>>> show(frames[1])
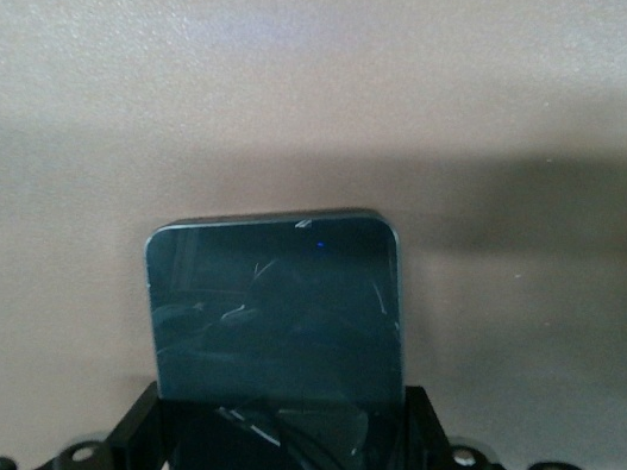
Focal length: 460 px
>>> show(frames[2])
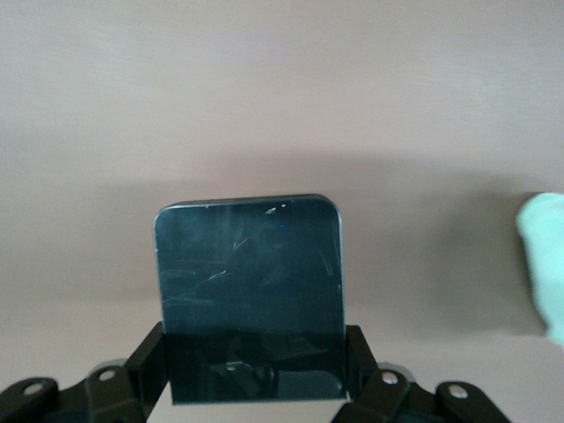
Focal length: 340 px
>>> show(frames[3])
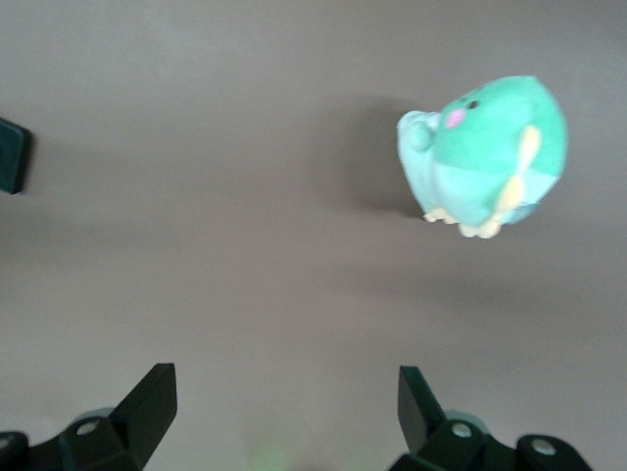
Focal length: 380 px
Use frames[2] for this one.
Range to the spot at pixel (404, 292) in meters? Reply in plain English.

The spot at pixel (404, 292) has a depth from the camera of 0.271 meters.

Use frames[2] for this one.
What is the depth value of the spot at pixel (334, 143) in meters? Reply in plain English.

The spot at pixel (334, 143) has a depth from the camera of 0.234 meters.

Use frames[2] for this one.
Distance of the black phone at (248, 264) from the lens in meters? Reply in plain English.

The black phone at (248, 264) has a depth from the camera of 0.135 meters.

